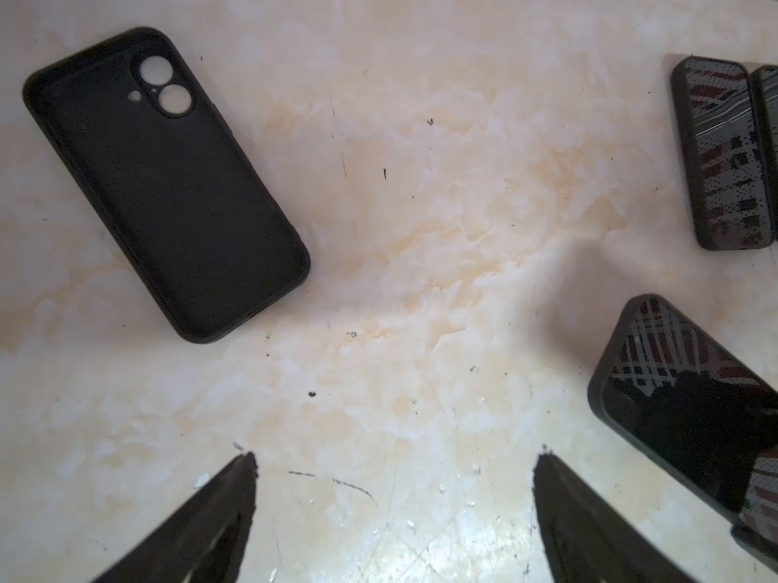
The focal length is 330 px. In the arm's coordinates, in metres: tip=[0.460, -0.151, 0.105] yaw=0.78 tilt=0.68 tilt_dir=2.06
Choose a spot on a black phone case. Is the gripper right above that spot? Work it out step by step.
Black phone case: pixel (166, 177)
Going straight down, the gripper lands at: (352, 415)
Gap right in the image ~ -0.102 m
Gap up in the image ~ 0.118 m
Image right, in the arm's axes = (cos(yaw), sin(yaw)) = (cos(0.78), sin(0.78)) = (0.711, 0.703)
Image up, in the arm's axes = (-sin(yaw), cos(yaw)) = (-0.703, 0.711)
Move = gap right * image right + gap up * image up = -0.102 * (0.711, 0.703) + 0.118 * (-0.703, 0.711) = (-0.155, 0.012) m
Goal = tip + move = (0.460, -0.151) + (-0.155, 0.012) = (0.305, -0.139) m
Length of the move = sqrt((-0.155)**2 + 0.012**2) = 0.155 m
Lined up (within 0.02 m)? 0.155 >= 0.02, so no
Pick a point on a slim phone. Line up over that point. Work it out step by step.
Slim phone: pixel (675, 393)
Going straight down, the gripper lands at: (352, 415)
Gap right in the image ~ 0.165 m
Gap up in the image ~ 0.011 m
Image right, in the arm's axes = (cos(yaw), sin(yaw)) = (cos(0.78), sin(0.78)) = (0.711, 0.703)
Image up, in the arm's axes = (-sin(yaw), cos(yaw)) = (-0.703, 0.711)
Move = gap right * image right + gap up * image up = 0.165 * (0.711, 0.703) + 0.011 * (-0.703, 0.711) = (0.110, 0.124) m
Goal = tip + move = (0.460, -0.151) + (0.110, 0.124) = (0.570, -0.027) m
Length of the move = sqrt(0.110**2 + 0.124**2) = 0.166 m
Lined up before moving (within 0.02 m)? 0.166 >= 0.02, so no
